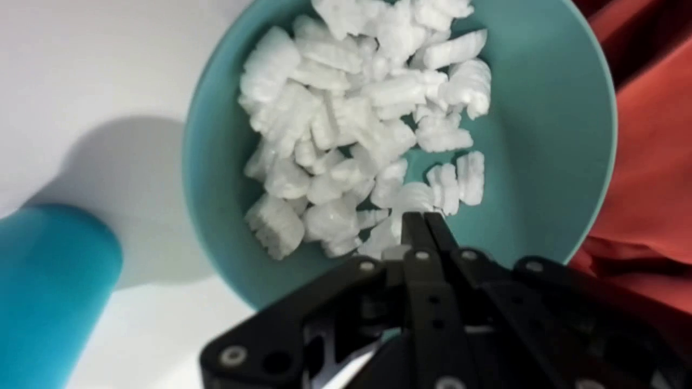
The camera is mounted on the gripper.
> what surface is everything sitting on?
a plain white surface
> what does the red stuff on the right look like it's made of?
fabric, probably cloth
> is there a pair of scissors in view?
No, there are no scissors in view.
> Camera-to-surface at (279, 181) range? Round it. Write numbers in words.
eighteen centimetres
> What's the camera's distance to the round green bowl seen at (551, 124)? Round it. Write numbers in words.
eighteen centimetres
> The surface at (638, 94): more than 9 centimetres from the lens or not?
yes
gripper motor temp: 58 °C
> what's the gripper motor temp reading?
The gripper motor is reading 58 °C.
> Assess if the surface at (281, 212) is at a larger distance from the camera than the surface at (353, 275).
yes
